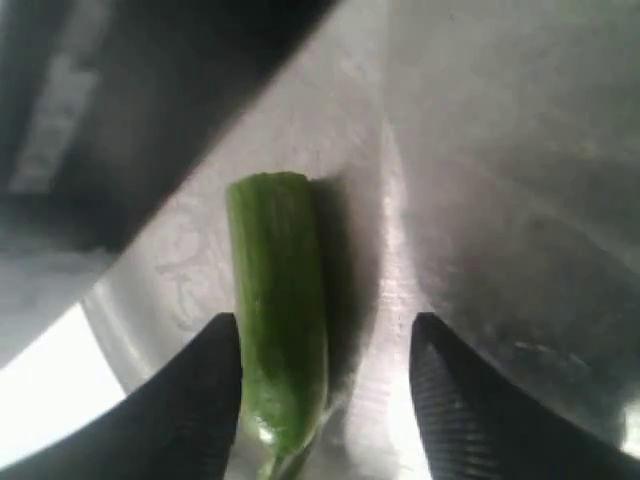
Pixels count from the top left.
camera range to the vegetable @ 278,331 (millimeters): 128
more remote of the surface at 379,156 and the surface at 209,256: surface at 209,256
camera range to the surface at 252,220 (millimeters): 133
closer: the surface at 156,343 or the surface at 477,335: surface at 477,335
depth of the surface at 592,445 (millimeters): 67
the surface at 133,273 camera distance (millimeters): 191
